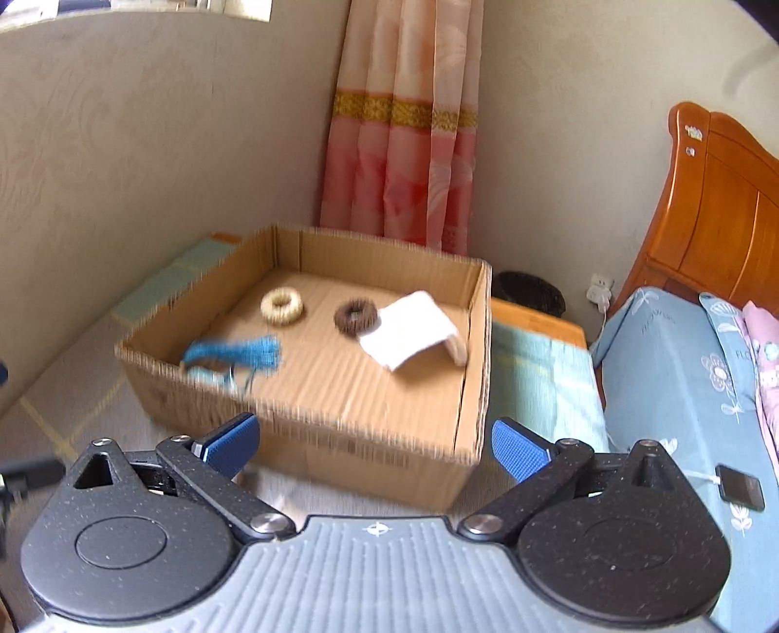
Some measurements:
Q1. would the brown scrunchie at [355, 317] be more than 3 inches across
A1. No.

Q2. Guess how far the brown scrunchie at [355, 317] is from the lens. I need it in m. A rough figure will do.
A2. 0.35 metres.

